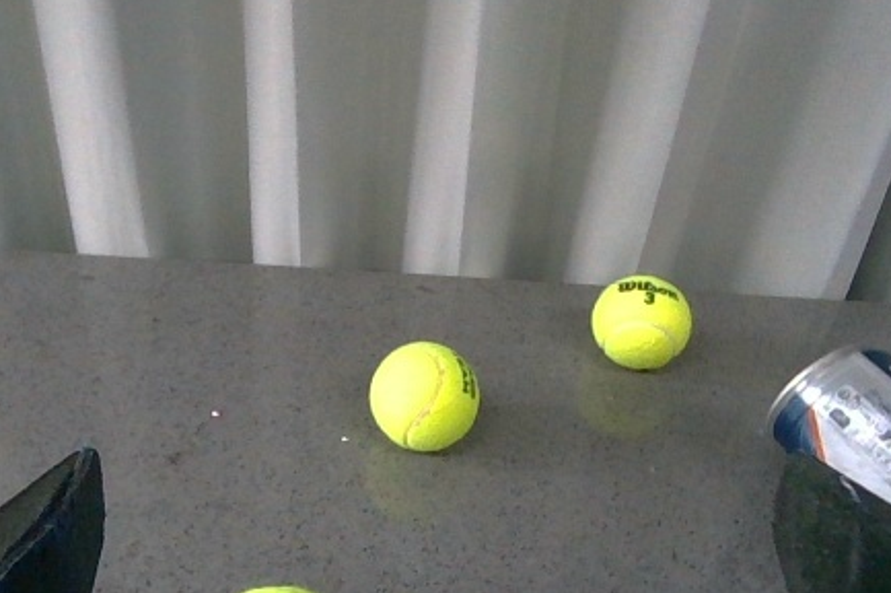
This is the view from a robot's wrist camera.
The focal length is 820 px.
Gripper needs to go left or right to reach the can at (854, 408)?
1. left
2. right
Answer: 2
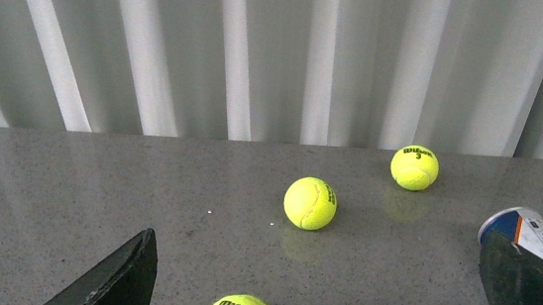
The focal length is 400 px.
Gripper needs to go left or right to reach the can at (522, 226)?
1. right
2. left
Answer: 1
